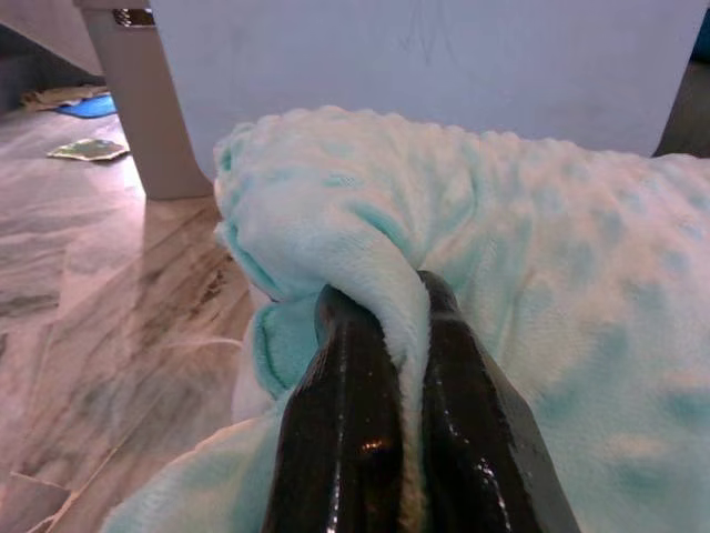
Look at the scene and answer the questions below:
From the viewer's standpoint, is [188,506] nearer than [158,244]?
Yes

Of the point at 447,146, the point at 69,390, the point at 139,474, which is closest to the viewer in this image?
the point at 447,146

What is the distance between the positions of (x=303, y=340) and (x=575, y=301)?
0.06 m

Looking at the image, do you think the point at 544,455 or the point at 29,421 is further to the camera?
the point at 29,421

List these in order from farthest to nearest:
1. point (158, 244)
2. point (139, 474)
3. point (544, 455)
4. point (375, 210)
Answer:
point (158, 244)
point (139, 474)
point (375, 210)
point (544, 455)

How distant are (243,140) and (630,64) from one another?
0.30 meters

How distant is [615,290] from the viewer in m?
0.10

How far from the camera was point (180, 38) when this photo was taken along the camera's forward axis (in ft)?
0.88

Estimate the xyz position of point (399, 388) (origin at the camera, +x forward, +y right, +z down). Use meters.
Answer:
(0.065, 0.006, 0.017)

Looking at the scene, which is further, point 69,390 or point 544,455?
point 69,390

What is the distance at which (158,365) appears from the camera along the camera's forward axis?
812mm

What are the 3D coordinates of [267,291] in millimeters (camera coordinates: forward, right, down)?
(115, -24, 6)

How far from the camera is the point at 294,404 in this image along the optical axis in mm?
64

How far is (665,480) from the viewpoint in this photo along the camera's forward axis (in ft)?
0.26

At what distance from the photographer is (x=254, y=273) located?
0.12 m

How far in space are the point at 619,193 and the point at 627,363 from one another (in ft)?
0.20

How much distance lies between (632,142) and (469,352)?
0.35 m

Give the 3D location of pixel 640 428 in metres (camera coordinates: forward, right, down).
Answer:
(0.082, 0.051, 0.029)

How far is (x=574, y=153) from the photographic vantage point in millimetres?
155

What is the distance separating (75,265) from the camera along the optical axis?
1.04 meters

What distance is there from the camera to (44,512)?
0.61 meters

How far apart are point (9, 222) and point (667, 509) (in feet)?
4.92

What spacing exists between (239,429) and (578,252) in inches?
3.45
